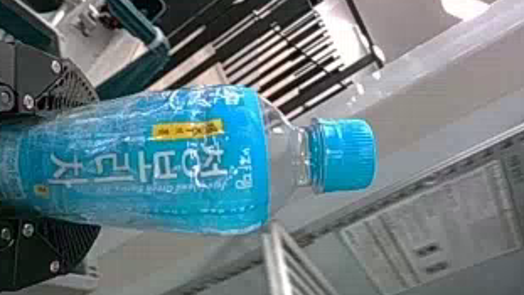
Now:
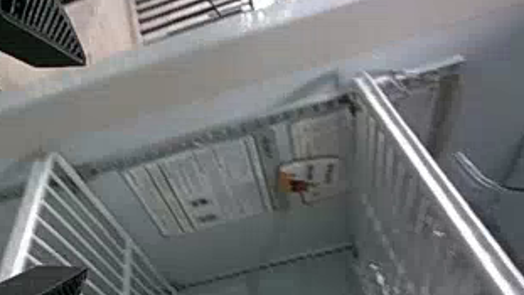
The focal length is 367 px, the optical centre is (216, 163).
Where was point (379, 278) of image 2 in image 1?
out of view
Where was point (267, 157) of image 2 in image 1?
[517, 181]
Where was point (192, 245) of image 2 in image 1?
out of view
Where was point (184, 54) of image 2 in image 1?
[415, 83]
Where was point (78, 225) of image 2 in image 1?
out of view
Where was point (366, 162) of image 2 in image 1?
out of view
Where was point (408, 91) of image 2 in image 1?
out of view
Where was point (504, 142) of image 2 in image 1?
out of view
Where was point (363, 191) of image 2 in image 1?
out of view
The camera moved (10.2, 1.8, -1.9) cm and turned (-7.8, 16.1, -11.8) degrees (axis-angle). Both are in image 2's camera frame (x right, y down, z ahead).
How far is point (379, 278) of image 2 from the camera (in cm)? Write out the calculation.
In image 1: out of view, so can't triangulate
Estimated depth ≈ 42.9 cm
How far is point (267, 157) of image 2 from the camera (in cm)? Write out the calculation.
In image 1: (517, 181)
Lens distortion: small
Without the rotation = (517, 181) rotated by (7.8, -16.1, 11.8) degrees = (370, 174)
Parallax in x = 370 - 267 = 103 px
Pixels from centre = 370 - 216 = 154 px
Depth = (focal length * move right - pixels from centre * move ahead) / parallax = (367 * 10.2 - 154 * (-1.9)) / 103 = (3743.4 - (-292.6)) / 103 = 4036 / 103 = 39.2 cm
